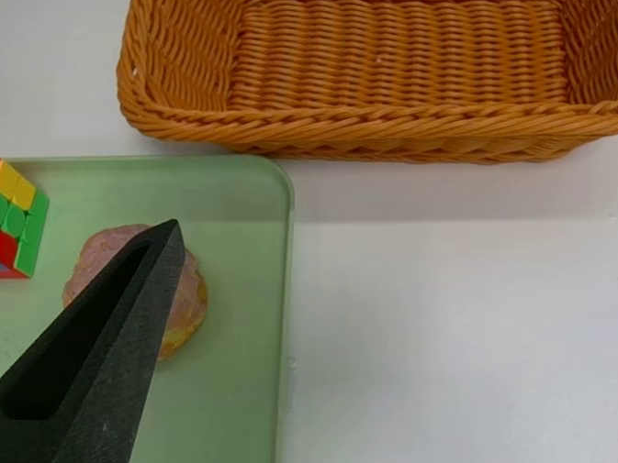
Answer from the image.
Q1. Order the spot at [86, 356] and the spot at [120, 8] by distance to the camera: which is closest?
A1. the spot at [86, 356]

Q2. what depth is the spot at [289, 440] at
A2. 0.317 m

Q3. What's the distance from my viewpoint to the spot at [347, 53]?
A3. 0.414 m

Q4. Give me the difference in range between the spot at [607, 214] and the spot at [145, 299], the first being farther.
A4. 0.254 m

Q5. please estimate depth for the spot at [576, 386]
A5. 0.309 m

